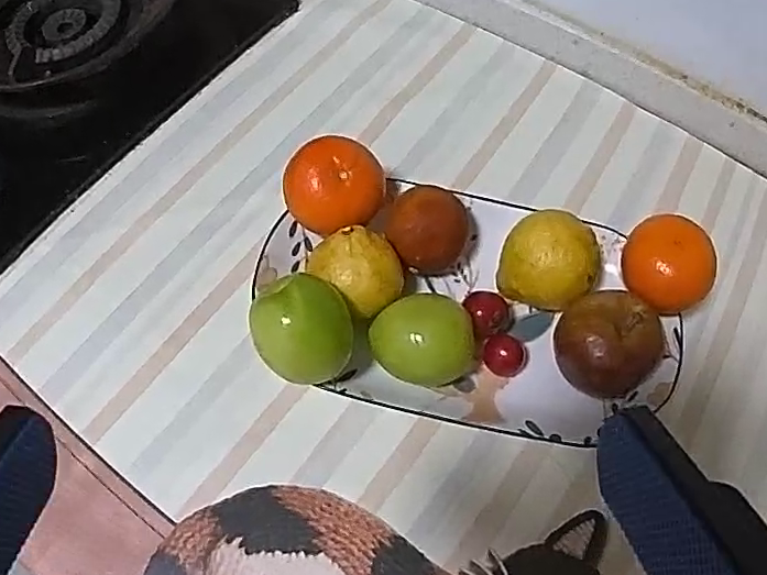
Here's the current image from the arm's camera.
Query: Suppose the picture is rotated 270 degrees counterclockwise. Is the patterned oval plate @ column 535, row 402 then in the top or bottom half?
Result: bottom
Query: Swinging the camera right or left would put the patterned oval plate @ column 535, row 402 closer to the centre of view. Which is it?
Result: right
